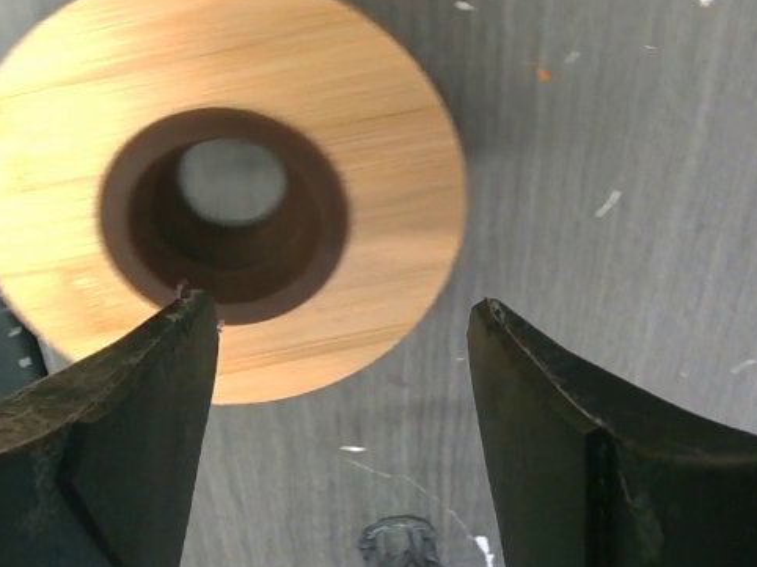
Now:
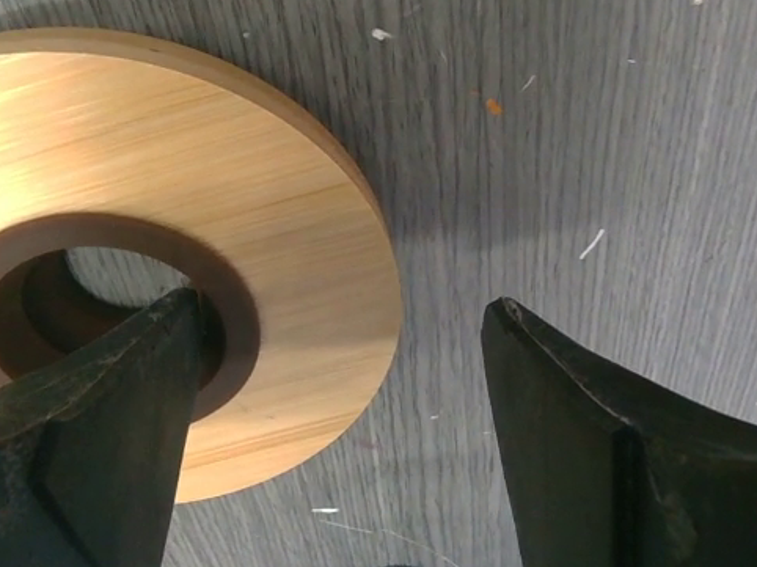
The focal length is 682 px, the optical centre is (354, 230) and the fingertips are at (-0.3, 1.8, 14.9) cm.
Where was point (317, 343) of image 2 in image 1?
[391, 250]
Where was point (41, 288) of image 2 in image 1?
[166, 185]
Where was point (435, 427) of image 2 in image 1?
[461, 370]
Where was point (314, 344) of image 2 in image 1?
[388, 251]
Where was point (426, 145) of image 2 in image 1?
[487, 102]
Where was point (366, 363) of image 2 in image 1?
[427, 274]
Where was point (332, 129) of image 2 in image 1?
[423, 69]
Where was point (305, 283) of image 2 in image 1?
[391, 192]
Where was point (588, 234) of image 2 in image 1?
[605, 195]
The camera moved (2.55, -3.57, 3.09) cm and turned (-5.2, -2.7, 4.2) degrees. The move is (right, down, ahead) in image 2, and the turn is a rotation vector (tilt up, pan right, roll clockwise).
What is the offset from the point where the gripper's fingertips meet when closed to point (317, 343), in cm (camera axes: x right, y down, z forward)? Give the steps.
Match in image 1: (391, 250)
Lens distortion: small
Without the rotation = (391, 250) rotated by (5.2, 2.7, -4.2) degrees = (423, 184)
Disparity in y = 184 - 343 = -159 px
Pixels from centre = 184 - 230 = -46 px
Depth = (focal length · move down - pixels from centre · move ahead) / disparity = (682 · (-3.57) - (-46) · 3.09) / (-159) = (-2434.74 - (-142.14)) / (-159) = -2292.6 / (-159) = 14.4 cm
Right of the camera = (x - centre x) · depth / focal length = (317 - 354) · 14.4 / 682 = -0.8 cm
Down from the camera = (y - centre y) · depth / focal length = (343 - 230) · 14.4 / 682 = 2.4 cm
From the fingertips = (right, down, depth) - fingertips = (-0.8, 2.4, 14.4) - (-0.3, 1.8, 14.9) = (-0.5, 0.6, -0.5) cm
Between the fingers? yes
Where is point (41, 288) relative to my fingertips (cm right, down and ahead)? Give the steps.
Match in image 1: (166, 185)
Lens distortion: small
Without the rotation = (166, 185) rotated by (5.2, 2.7, -4.2) degrees = (194, 136)
Disparity in x = 194 - 41 = 153 px
Pixels from centre = 194 - 354 = -160 px
Depth = (focal length · move right - pixels from centre · move ahead) / disparity = (682 · 2.55 - (-160) · 3.09) / 153 = (1739.1 - (-494.4)) / 153 = 2233.5 / 153 = 14.6 cm
Right of the camera = (x - centre x) · depth / focal length = (41 - 354) · 14.6 / 682 = -6.7 cm
Down from the camera = (y - centre y) · depth / focal length = (288 - 230) · 14.6 / 682 = 1.2 cm
From the fingertips = (right, down, depth) - fingertips = (-6.7, 1.2, 14.6) - (-0.3, 1.8, 14.9) = (-6.4, -0.6, -0.3) cm
Between the fingers? no
